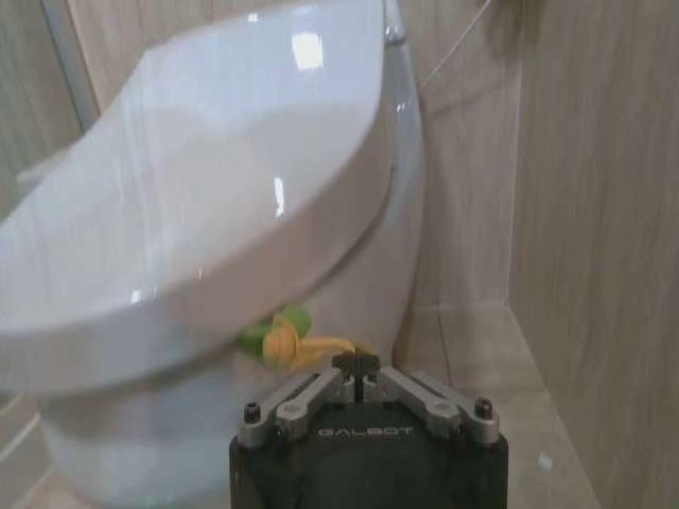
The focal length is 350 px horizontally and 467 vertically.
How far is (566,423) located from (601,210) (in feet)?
0.986

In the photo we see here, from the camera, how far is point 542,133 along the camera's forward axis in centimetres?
67.8

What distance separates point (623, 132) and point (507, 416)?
1.342ft

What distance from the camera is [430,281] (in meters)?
0.874

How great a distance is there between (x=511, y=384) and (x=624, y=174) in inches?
15.09

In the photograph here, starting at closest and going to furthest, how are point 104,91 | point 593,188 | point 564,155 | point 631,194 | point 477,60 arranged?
1. point 631,194
2. point 593,188
3. point 564,155
4. point 477,60
5. point 104,91

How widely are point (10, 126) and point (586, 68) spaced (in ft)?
3.777

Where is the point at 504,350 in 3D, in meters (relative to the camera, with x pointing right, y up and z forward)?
(0.370, -0.159, 0.781)

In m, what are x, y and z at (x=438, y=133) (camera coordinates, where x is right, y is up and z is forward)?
(0.217, 0.216, 0.779)

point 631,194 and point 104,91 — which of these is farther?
point 104,91

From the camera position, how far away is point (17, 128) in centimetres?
76.6

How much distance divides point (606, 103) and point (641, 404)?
311 millimetres

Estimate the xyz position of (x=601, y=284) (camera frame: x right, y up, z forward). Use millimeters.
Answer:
(383, -29, 501)

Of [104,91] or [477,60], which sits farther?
[104,91]

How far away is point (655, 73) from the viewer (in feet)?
1.330

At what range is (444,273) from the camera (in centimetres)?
86.5

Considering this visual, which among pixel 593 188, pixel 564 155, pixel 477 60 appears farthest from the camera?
pixel 477 60

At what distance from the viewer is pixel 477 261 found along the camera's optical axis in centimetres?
84.6

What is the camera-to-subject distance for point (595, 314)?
1.697 feet

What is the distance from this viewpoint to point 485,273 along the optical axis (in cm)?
84.8

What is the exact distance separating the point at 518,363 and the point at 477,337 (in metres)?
0.099

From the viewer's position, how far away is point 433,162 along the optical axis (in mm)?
791

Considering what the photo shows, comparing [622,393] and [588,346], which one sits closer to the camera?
[622,393]
